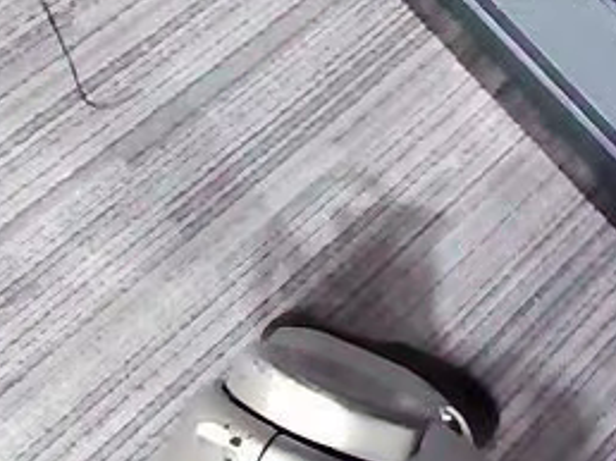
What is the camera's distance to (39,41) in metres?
0.61

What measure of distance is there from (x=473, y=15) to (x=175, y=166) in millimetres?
262

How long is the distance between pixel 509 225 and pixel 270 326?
0.20 metres

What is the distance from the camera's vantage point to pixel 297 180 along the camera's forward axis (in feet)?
1.91

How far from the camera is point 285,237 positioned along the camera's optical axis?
578 mm

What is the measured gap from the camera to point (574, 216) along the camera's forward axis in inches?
22.00

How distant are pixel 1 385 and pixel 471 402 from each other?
33.0cm

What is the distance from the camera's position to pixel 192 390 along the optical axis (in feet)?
1.87

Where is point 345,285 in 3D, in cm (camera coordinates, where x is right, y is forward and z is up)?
(3.0, 57.0, -4.1)

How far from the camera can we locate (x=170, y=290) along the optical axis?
0.58 metres

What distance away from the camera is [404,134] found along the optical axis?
22.73 inches

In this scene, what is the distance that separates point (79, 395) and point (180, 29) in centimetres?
28.0

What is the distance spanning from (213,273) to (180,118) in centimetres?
12.4

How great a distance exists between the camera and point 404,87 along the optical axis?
0.58 m

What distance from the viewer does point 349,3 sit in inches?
23.30

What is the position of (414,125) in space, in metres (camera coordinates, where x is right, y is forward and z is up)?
(0.084, 0.577, 0.085)

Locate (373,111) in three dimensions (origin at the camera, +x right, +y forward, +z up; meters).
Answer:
(0.052, 0.581, 0.097)
